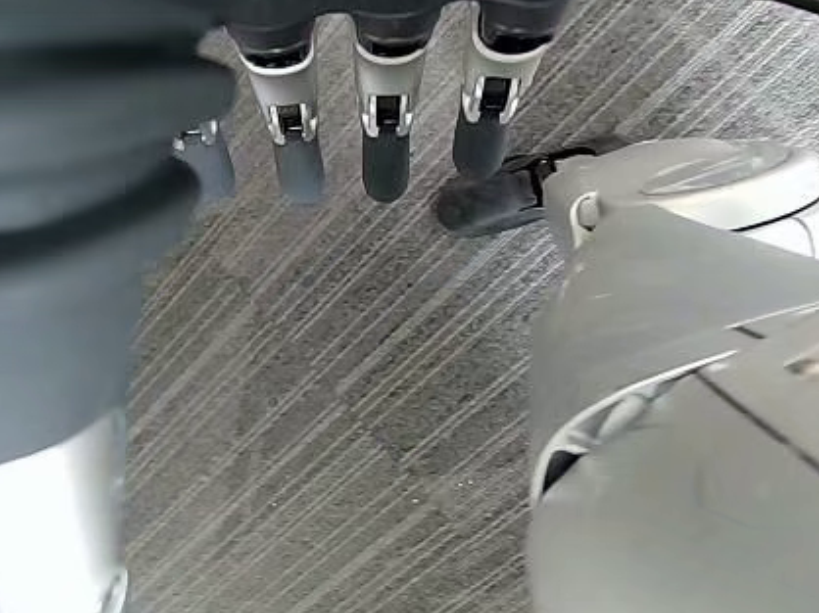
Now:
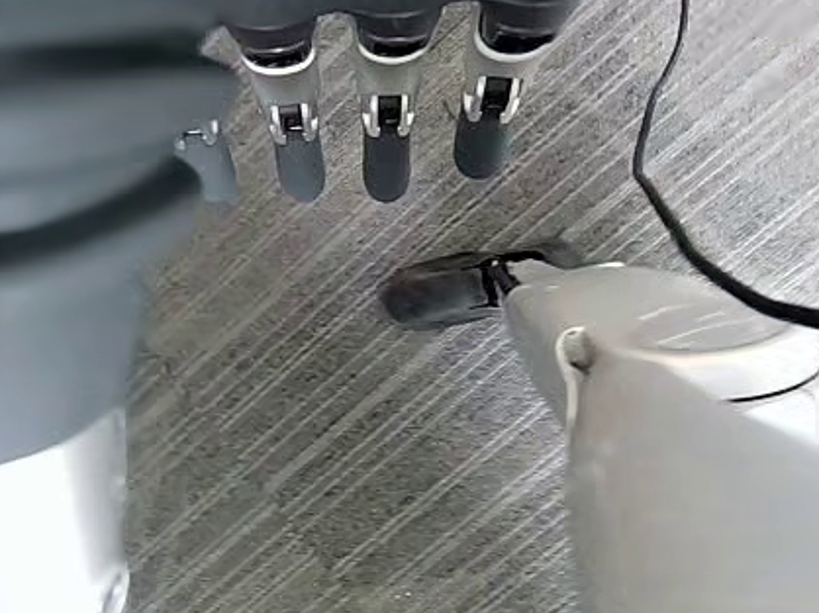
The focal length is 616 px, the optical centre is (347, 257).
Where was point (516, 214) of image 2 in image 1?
[566, 112]
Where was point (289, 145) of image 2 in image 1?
on the gripper
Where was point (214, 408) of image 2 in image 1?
[285, 321]
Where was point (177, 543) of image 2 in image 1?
[262, 440]
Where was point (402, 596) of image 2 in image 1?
[465, 484]
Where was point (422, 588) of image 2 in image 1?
[483, 477]
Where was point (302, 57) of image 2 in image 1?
on the gripper
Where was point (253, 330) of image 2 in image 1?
[313, 245]
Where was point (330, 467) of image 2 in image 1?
[393, 369]
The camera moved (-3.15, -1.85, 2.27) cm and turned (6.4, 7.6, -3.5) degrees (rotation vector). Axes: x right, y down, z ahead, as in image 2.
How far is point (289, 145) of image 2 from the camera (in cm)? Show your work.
Same point in image 1: it moves with the camera, so can't triangulate
Estimated depth ≈ 19.3 cm
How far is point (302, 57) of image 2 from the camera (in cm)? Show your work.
Same point in image 1: it moves with the camera, so can't triangulate
Estimated depth ≈ 16.0 cm
